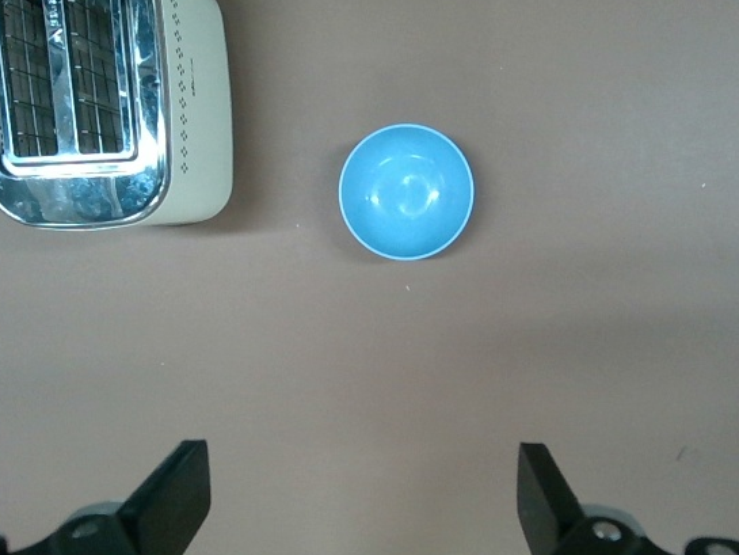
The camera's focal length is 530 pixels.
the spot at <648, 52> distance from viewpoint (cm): 53.8
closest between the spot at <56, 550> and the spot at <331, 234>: spot at <56, 550>
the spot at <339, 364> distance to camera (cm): 60.6
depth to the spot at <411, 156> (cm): 55.2
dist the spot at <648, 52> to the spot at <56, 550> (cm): 63.3
